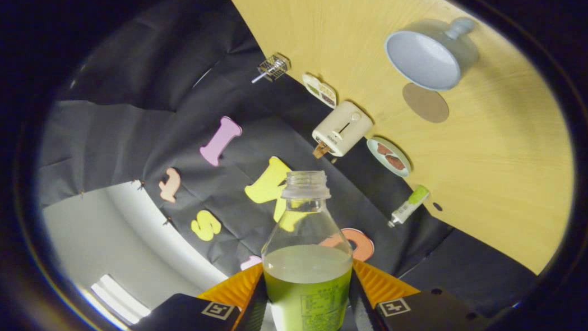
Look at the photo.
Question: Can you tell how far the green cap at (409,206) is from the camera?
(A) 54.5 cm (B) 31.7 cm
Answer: A

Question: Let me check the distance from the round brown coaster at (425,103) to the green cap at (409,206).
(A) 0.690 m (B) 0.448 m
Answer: B

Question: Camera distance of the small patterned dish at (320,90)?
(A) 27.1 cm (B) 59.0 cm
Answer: B

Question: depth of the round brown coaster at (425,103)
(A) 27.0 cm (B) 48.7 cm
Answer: A

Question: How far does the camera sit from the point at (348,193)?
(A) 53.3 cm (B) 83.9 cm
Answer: B

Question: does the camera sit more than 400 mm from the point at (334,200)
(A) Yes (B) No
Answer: A

